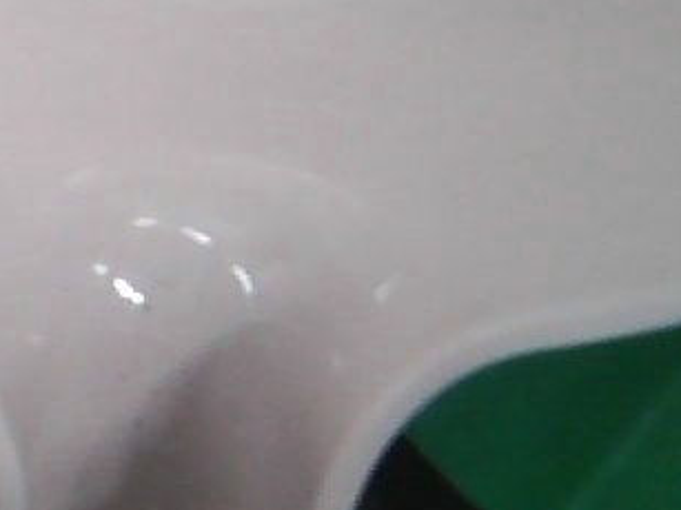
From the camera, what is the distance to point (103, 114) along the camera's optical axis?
4.60 inches

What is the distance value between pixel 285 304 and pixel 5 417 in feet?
0.10

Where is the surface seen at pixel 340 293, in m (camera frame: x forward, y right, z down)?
(0.112, 0.000, 0.004)

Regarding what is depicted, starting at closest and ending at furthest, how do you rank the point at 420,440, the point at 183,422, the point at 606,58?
the point at 183,422, the point at 606,58, the point at 420,440

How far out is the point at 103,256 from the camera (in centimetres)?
11.2

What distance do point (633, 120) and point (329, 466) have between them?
0.168 feet

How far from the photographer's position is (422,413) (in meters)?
0.18

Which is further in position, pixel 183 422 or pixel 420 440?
pixel 420 440

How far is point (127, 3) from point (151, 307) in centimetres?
3.8

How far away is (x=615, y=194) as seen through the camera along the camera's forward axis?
0.12 meters

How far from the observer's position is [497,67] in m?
0.12

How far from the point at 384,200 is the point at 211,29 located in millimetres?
28

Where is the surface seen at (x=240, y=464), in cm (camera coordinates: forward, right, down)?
(10.1, -0.9, 1.9)

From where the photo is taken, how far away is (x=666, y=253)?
124 millimetres

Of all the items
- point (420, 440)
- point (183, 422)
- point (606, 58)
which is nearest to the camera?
point (183, 422)

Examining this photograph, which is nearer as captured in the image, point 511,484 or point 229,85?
point 229,85

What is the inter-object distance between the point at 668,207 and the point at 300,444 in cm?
4.6

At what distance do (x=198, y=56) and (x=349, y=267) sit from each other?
0.03m

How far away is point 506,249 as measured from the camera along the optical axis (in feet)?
0.38

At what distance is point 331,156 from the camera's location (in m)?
0.12

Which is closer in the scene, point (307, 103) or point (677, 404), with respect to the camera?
point (307, 103)

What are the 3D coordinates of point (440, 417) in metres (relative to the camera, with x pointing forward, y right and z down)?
(0.186, 0.016, 0.026)

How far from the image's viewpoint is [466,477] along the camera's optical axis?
0.624 ft
